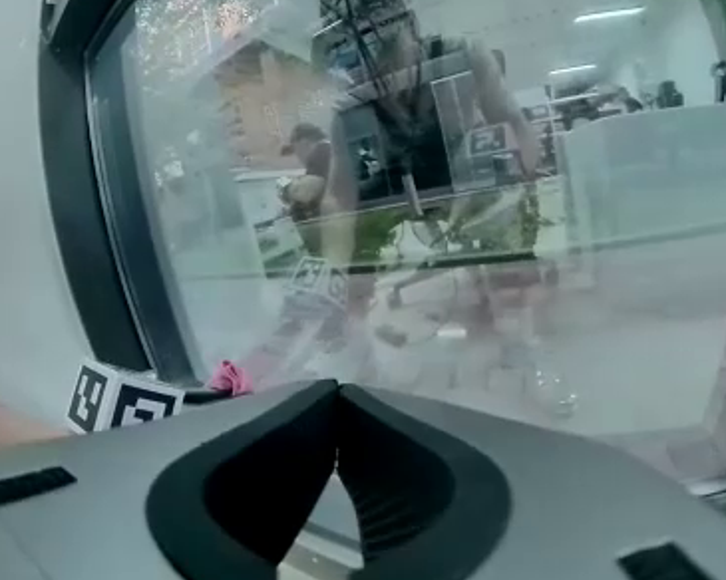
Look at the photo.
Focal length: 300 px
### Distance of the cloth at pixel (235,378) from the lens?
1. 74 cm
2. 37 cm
2

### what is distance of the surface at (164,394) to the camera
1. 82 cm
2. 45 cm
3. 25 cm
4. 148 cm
3

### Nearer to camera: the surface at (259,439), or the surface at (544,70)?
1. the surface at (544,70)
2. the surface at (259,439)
2

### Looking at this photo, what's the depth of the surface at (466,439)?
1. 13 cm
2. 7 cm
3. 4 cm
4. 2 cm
2

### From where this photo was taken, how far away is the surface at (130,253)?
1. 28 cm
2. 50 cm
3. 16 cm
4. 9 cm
2

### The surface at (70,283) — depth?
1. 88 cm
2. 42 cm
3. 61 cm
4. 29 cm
2

